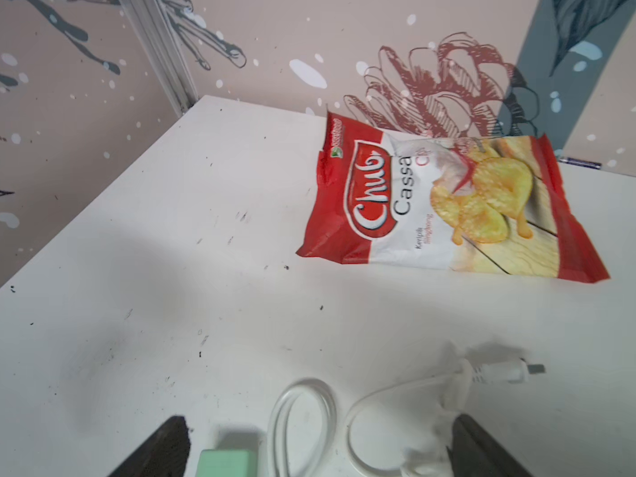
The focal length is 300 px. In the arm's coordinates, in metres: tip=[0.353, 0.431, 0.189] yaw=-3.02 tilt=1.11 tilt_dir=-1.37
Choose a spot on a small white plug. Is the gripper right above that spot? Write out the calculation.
Small white plug: at (501, 372)
Going straight down, the gripper lands at: (348, 467)
Error right in the picture ≈ 0.125 m
Error up in the picture ≈ 0.056 m
Picture right, in the arm's axes = (cos(yaw), sin(yaw)) = (cos(-3.02), sin(-3.02)) = (-0.993, -0.121)
Picture up, in the arm's axes = (-sin(yaw), cos(yaw)) = (0.121, -0.993)
Move = error right × picture right + error up × picture up = 0.125 × (-0.993, -0.121) + 0.056 × (0.121, -0.993) = (-0.117, -0.071) m
Target = tip + move = (0.353, 0.431) + (-0.117, -0.071) = (0.236, 0.360) m
Distance to move = √((-0.117)² + (-0.071)²) = 0.137 m
Lined up (within 0.02 m)? 0.137 ≥ 0.02, so no
